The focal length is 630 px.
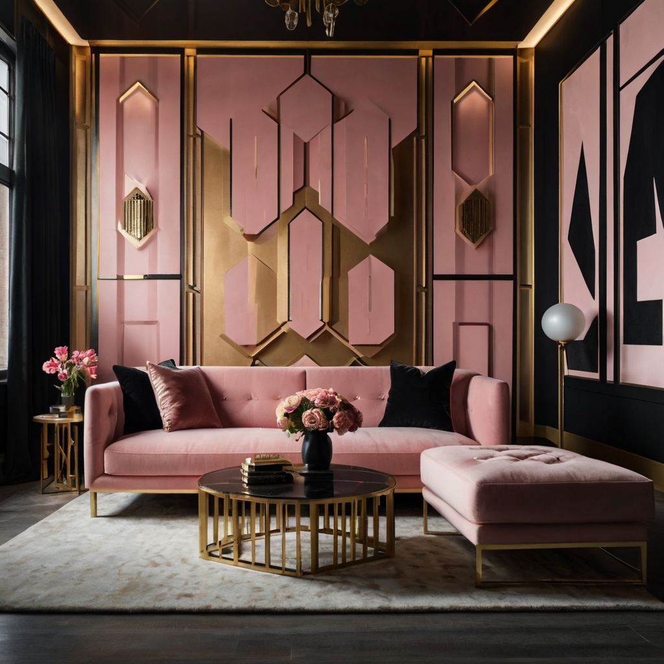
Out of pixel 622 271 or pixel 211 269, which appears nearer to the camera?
pixel 622 271

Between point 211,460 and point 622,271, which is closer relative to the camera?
point 211,460

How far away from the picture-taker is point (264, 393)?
4.01 meters

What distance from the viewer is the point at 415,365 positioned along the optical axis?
16.9 feet

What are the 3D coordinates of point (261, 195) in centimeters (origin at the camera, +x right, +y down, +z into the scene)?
(-57, -110, 509)

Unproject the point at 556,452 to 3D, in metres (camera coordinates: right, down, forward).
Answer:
(0.99, 0.54, 2.79)

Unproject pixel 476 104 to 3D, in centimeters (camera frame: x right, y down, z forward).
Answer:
(119, -187, 517)

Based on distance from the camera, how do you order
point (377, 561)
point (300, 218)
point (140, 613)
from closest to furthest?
point (140, 613), point (377, 561), point (300, 218)

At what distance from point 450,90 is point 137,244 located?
2.85m

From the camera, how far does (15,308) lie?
4.23m

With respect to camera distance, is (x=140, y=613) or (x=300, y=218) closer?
(x=140, y=613)

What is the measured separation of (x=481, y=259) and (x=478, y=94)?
53.2 inches

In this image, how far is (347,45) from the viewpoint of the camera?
16.7 feet

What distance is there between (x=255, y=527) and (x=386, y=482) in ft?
2.49

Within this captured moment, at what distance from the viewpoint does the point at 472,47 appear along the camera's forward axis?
5133 millimetres

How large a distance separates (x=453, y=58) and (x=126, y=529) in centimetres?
431

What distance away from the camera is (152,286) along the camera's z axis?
5.11 m

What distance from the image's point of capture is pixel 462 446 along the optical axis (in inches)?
115

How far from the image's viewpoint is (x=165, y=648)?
1.84 metres

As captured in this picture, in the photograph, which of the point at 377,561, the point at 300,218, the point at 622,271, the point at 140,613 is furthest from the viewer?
the point at 300,218

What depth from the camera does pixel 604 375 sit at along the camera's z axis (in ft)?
14.0

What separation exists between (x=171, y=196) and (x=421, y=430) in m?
2.89

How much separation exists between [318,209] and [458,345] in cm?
159
